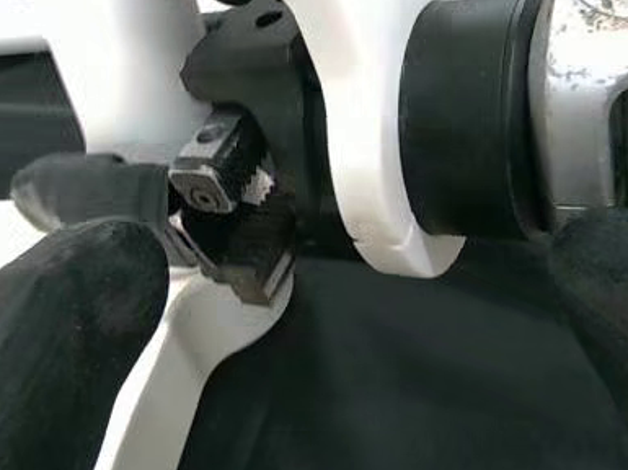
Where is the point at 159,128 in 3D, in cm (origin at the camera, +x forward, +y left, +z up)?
(13.8, 3.3, 2.3)

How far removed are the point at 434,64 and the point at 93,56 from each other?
0.233 feet

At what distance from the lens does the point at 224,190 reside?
11.4 centimetres

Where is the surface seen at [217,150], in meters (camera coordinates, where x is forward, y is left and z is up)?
(0.114, 0.017, 0.015)

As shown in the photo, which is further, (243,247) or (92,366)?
(243,247)

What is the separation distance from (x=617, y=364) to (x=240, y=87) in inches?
2.87

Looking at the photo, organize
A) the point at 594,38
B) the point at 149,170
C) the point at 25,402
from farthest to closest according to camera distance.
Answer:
the point at 149,170 → the point at 594,38 → the point at 25,402

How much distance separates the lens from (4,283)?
70mm

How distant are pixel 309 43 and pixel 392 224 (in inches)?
1.25

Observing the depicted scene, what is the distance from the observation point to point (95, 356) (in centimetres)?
7.6

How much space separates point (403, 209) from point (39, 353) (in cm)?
6.3

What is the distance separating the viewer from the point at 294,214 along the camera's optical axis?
12.3cm

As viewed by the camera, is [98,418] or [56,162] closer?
[98,418]

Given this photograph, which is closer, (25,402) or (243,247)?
(25,402)

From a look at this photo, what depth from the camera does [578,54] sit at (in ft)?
0.301

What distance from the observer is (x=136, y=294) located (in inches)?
3.36

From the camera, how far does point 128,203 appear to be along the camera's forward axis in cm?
12.8

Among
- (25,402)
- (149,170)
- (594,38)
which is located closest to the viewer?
(25,402)

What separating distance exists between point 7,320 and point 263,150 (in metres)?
0.064

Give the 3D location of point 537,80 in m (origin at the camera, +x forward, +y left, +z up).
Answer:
(0.096, -0.033, 0.023)

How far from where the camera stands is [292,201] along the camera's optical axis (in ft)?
0.399

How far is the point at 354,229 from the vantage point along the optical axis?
4.34 inches
